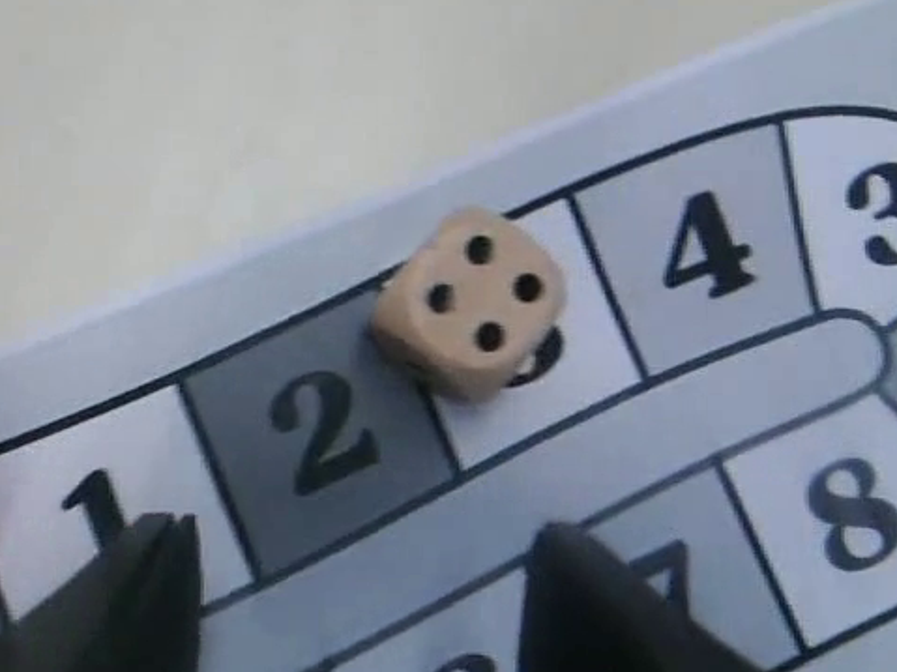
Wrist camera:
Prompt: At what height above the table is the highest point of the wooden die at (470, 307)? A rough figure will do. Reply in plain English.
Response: It reaches 1 inch.

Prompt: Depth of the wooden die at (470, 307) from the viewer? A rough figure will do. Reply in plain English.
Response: Roughly 7 inches from the viewpoint.

